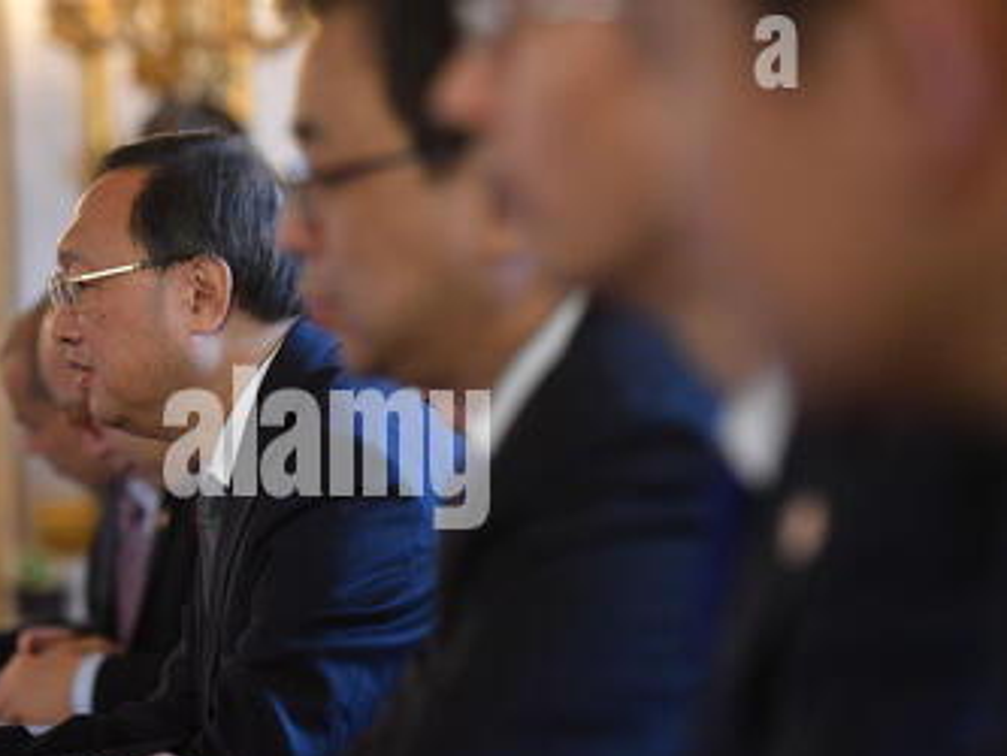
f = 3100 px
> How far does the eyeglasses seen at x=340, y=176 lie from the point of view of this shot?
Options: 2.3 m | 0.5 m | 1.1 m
2.3 m
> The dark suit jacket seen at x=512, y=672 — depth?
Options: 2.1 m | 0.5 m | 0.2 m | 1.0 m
2.1 m
